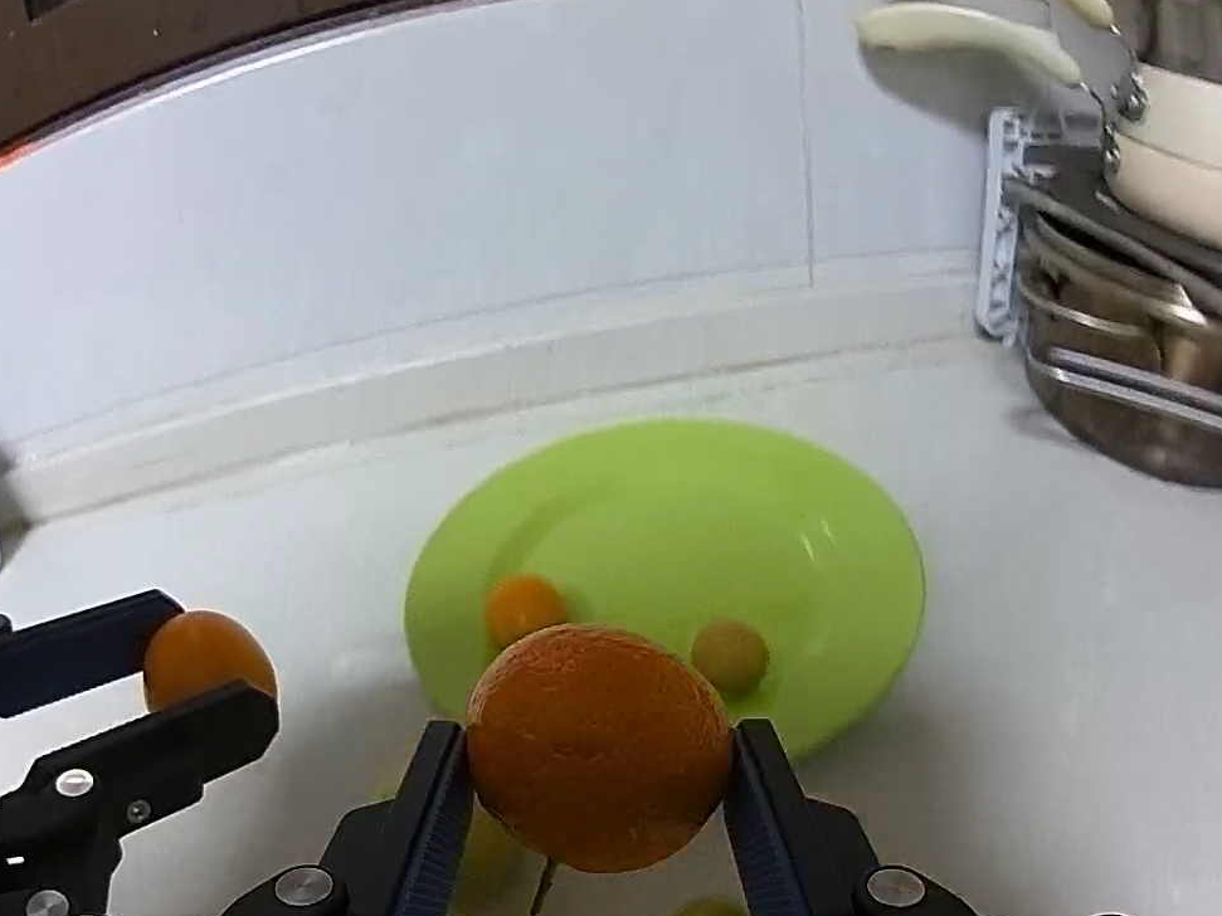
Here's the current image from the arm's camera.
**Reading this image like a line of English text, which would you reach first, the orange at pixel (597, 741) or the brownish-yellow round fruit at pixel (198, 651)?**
The brownish-yellow round fruit.

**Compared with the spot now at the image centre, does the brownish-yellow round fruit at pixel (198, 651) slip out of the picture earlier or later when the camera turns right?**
Earlier.

